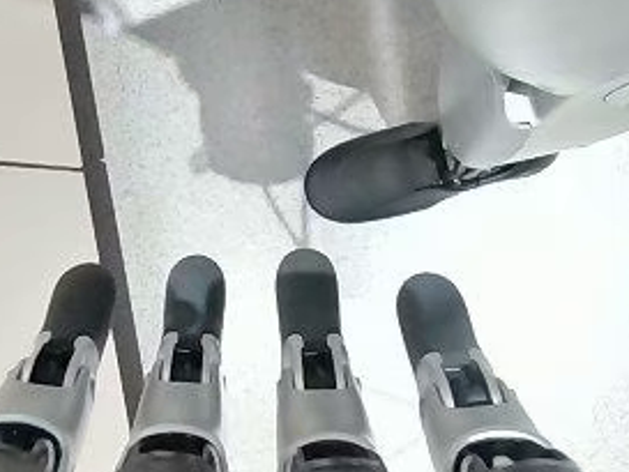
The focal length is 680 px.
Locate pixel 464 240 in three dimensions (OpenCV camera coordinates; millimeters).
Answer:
(105, 4, 517)

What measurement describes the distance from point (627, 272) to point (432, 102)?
178 mm

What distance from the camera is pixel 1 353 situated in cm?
34.0

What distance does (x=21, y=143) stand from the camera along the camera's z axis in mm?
393

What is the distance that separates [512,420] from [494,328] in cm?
43.3

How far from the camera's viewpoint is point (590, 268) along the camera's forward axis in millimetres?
510

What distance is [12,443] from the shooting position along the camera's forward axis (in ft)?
0.291

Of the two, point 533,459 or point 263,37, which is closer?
point 533,459

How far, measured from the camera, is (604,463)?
51.0cm

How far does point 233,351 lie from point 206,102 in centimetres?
19.5

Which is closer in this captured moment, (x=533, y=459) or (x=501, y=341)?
(x=533, y=459)

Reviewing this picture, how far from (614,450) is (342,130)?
0.976ft

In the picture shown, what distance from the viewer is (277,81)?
527mm

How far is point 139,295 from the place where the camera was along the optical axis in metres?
0.531

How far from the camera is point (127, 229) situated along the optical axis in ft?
1.749

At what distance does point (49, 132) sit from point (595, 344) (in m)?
0.400

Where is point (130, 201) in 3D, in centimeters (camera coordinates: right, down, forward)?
(-14.7, -2.9, 53.3)

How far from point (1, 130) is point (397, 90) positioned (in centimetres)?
28.2

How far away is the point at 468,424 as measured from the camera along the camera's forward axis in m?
0.098

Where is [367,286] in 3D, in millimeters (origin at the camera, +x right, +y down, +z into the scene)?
(38, 38, 523)
